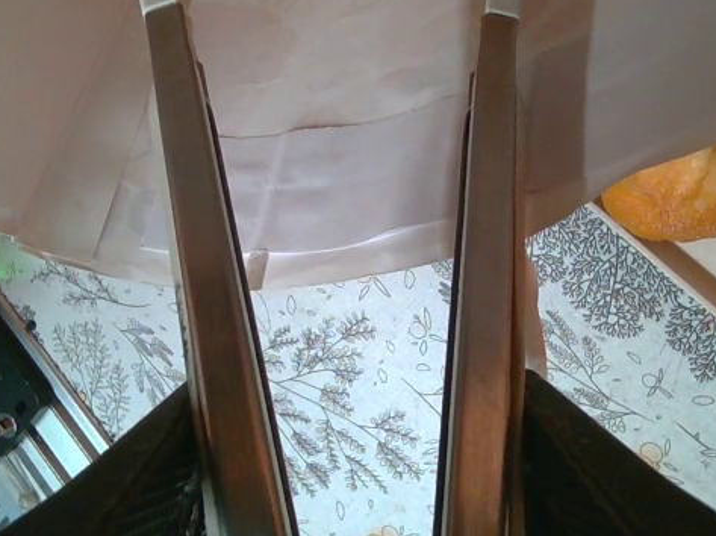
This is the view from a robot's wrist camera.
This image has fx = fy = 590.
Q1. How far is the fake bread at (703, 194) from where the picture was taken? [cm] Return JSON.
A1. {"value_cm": 18.8}

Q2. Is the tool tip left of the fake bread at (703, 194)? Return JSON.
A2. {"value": true}

